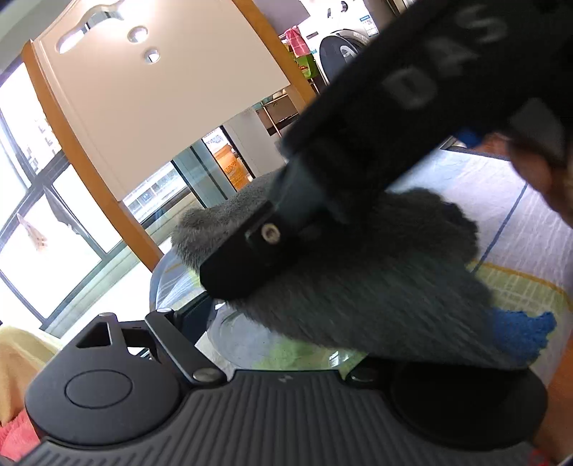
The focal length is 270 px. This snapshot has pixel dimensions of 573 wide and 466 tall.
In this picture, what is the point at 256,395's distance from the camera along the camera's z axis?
5.5 centimetres

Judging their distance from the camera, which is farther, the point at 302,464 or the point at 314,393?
the point at 314,393

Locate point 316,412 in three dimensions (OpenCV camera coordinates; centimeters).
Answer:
(0.6, 3.9, 4.9)

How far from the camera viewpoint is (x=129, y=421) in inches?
1.53

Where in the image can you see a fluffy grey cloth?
(358, 283)

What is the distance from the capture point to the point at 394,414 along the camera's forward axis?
0.150 feet

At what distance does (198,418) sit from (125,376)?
0.03m

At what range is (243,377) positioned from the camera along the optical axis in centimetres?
6.1

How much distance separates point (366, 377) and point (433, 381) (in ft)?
0.06

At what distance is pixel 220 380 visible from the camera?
0.06 metres

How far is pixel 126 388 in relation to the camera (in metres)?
0.05

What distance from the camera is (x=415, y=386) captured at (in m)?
0.05

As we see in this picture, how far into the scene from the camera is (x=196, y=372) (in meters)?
0.06

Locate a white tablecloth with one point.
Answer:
(466,201)

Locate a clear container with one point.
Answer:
(247, 341)

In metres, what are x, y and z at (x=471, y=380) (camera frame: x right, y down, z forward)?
(0.047, 0.037, 0.049)

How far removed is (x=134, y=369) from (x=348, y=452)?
2.21 inches
